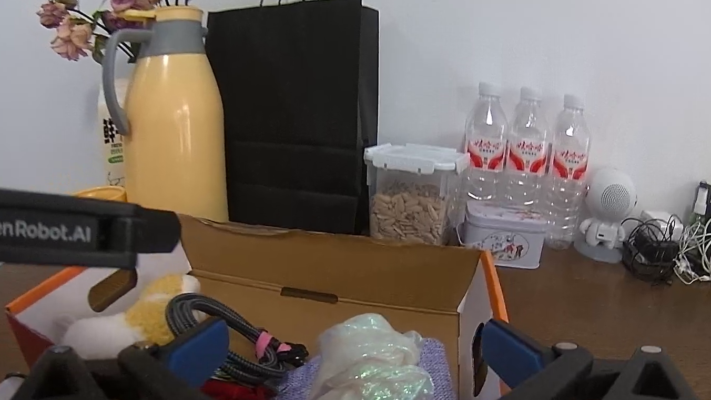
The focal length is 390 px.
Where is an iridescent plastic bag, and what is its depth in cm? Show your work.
Pixel: (372, 381)
Edge pixels: (318, 370), (424, 370)
Span in the image = 424 - 318 = 106 px
Physical span ~ 5.0 cm
Distance from the camera = focal length * physical span / span in the image = 390 * 5.0 / 106 = 18.4 cm
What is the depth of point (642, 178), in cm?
50.4
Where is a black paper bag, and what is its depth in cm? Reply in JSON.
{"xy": [296, 70], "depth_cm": 48.7}
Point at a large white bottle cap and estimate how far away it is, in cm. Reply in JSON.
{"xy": [488, 89], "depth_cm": 50.3}
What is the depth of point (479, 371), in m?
0.234
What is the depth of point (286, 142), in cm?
52.0
